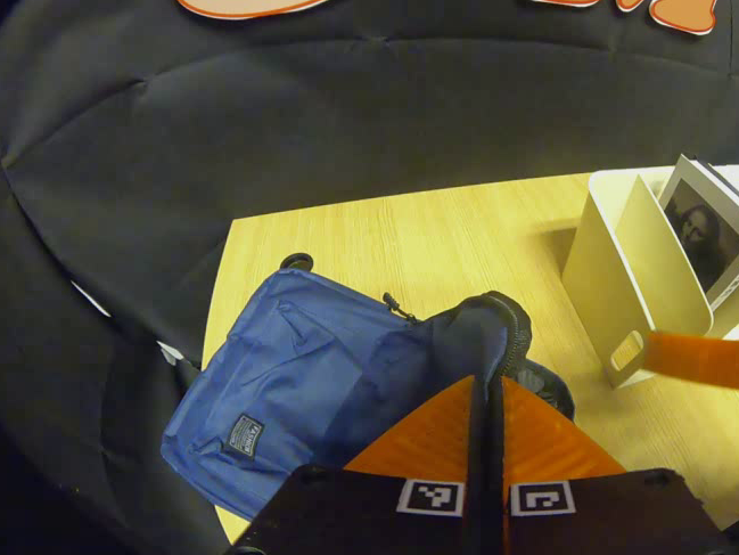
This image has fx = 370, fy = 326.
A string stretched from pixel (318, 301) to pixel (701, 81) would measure 732 mm.
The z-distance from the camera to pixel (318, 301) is 400 mm.
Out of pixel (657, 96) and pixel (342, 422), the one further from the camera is pixel (657, 96).
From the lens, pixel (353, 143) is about 520 mm away.
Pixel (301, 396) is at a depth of 347 mm.
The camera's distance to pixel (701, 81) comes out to 335 mm.
